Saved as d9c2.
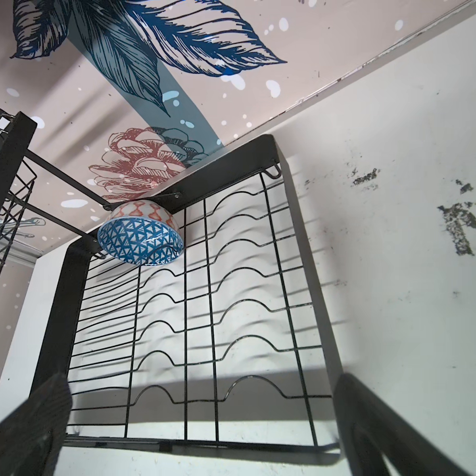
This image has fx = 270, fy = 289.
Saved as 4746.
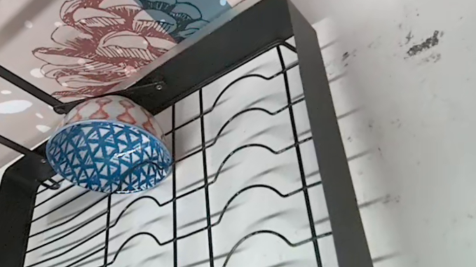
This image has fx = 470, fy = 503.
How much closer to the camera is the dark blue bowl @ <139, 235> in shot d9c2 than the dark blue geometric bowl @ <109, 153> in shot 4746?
75 millimetres

